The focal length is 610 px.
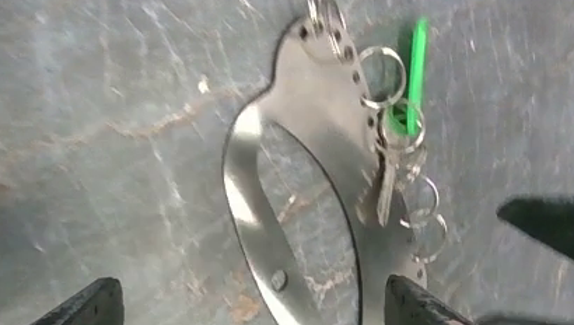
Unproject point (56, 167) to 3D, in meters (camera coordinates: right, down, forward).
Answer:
(-0.061, 0.001, 0.157)

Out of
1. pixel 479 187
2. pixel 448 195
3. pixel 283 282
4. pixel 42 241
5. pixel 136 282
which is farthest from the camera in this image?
pixel 479 187

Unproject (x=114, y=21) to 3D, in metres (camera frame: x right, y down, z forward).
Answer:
(-0.048, -0.038, 0.167)

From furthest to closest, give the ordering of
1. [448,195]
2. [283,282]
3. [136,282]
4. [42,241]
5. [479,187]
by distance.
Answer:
[479,187] → [448,195] → [283,282] → [136,282] → [42,241]

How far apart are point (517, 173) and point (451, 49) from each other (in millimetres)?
104

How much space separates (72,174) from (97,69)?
0.096ft

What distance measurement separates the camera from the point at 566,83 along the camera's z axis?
1.306ft

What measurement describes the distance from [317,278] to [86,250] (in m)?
0.100

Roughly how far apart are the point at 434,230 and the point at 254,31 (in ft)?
0.478

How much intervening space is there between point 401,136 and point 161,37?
0.127 metres

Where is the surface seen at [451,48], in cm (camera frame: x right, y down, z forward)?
(7.7, -5.3, 29.3)

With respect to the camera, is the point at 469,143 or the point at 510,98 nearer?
the point at 469,143

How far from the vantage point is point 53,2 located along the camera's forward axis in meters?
0.155

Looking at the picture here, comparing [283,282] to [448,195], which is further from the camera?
[448,195]

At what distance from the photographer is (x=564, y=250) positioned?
28.5 cm

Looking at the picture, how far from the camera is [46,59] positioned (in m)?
0.154

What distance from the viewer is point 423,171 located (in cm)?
28.4

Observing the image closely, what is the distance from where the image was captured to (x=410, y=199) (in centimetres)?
27.8

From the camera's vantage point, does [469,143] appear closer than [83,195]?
No

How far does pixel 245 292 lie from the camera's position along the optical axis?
208 mm

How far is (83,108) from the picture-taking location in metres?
0.161

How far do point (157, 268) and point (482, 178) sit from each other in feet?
0.675

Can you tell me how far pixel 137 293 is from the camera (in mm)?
177
